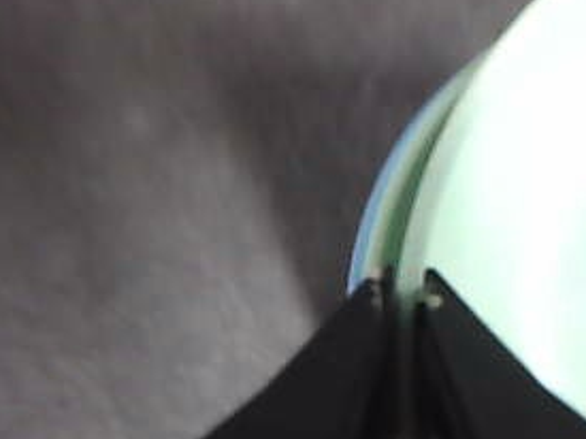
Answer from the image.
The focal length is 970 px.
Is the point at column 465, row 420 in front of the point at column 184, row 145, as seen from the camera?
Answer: Yes.
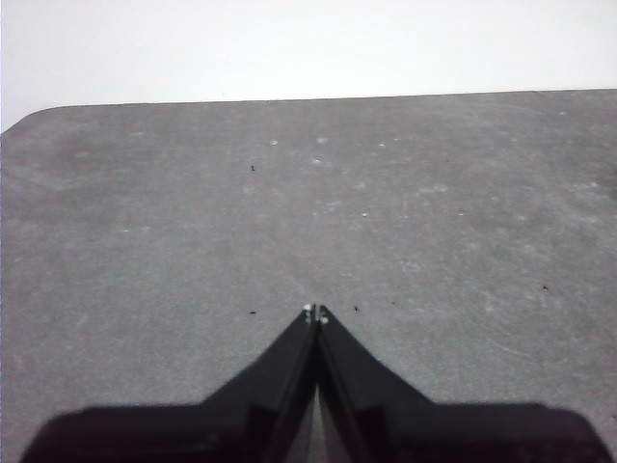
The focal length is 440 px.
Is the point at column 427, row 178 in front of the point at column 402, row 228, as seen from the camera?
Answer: No.
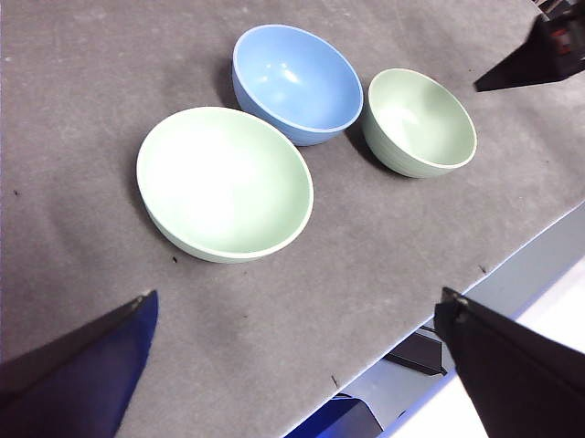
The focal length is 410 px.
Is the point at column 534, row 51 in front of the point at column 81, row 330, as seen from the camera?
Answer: No.
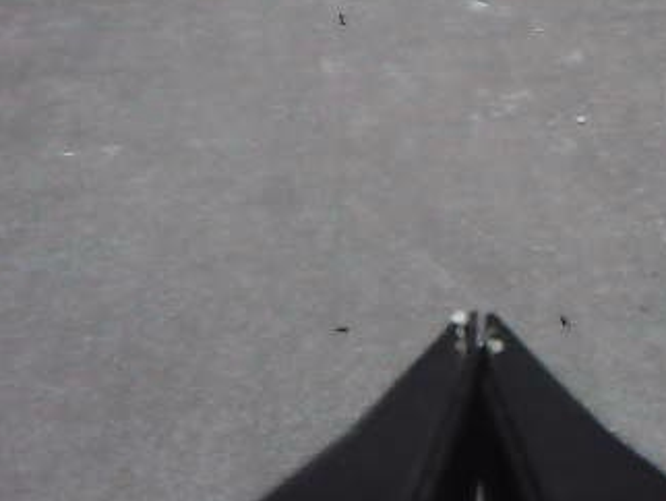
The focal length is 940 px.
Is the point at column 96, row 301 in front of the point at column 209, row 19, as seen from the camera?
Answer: Yes.
